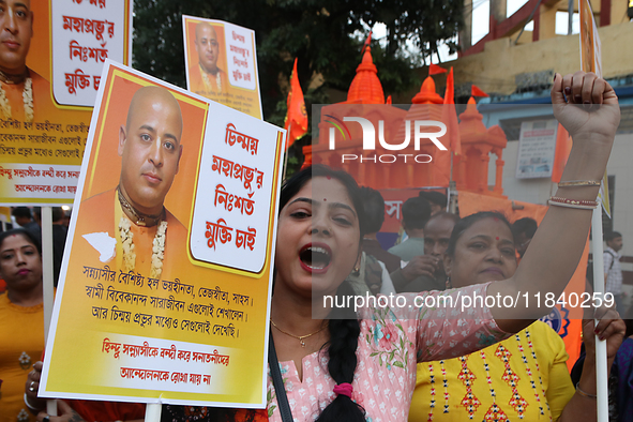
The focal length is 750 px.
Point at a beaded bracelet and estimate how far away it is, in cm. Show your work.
Location: (573, 202)
Opposite edges: (548, 200), (597, 206)
Size in the image = sqrt((597 - 548)**2 + (206 - 200)**2) = 49 px
Actual size ~ 7.1 cm
Depth = focal length * actual size / size in the image = 750 * 7.1 / 49 = 108.7 cm
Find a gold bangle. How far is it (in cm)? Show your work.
Location: (579, 183)
Opposite edges: (558, 184), (601, 181)
Size in the image = sqrt((601 - 558)**2 + (184 - 181)**2) = 43 px
Actual size ~ 6.3 cm
Depth = focal length * actual size / size in the image = 750 * 6.3 / 43 = 109.9 cm
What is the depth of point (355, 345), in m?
1.214
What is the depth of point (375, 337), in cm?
123.9
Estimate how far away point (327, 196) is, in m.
1.282
